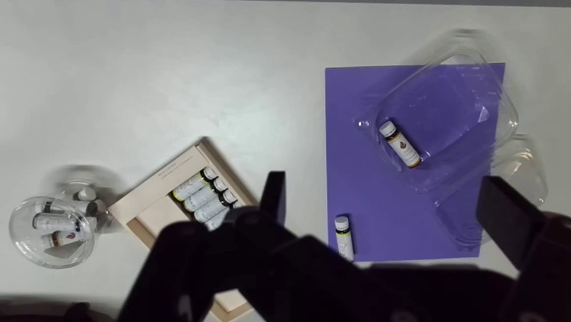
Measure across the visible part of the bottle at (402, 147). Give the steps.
Actual size ≈ 8.4 cm
Edge pixels: (383, 123), (417, 165)
Size in the image = √((417 - 383)² + (165 - 123)²) = 54 px
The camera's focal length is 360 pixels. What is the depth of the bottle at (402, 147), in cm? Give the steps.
Depth = focal length × actual size / size in the image = 360 × 8.4 / 54 = 56.0 cm
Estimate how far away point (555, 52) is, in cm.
52.0
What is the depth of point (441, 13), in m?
0.499
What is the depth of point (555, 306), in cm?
7.3
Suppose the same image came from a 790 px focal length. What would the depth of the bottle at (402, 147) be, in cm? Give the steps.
Depth = focal length × actual size / size in the image = 790 × 8.4 / 54 = 122.9 cm
